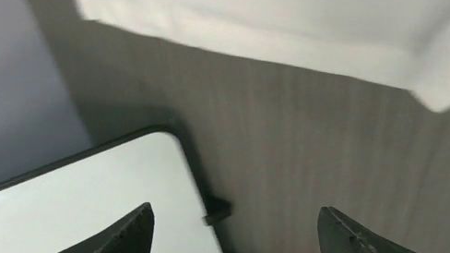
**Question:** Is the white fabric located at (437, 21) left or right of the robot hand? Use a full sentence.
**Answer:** To reach the white fabric located at (437, 21), the hand has to go right.

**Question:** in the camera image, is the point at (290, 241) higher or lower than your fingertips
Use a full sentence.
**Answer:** The point at (290, 241) is lower in the camera image.

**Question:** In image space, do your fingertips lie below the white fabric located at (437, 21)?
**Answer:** Yes.

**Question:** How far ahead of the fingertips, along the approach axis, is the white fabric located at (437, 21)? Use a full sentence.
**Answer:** Measured along the approach axis, the fingertips are short of the white fabric located at (437, 21) by 8.1 centimetres.

